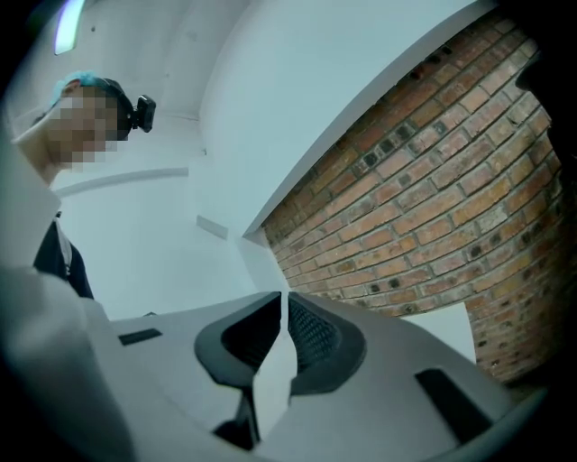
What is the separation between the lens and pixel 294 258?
0.736 m

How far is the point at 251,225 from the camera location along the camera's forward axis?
0.732 m

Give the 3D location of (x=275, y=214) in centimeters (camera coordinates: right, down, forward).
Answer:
(-6.9, -8.1, 77.4)

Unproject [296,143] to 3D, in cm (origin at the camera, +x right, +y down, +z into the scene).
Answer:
(2.8, -27.2, 39.6)

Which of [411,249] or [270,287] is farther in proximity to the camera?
[270,287]

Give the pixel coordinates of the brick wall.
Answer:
(424, 207)

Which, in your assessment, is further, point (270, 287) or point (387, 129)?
point (270, 287)

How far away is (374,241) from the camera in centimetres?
42.3

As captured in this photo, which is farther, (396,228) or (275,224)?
(275,224)

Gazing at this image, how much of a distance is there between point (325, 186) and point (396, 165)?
0.870ft

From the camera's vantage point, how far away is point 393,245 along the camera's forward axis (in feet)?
1.236

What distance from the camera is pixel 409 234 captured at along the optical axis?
0.335 meters

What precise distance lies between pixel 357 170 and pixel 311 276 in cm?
52.7

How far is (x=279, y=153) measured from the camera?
45.5cm

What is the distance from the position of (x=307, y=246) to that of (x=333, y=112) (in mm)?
540

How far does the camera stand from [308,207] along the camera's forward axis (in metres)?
0.600

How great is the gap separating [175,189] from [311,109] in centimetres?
106.5

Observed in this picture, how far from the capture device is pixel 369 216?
1.382ft
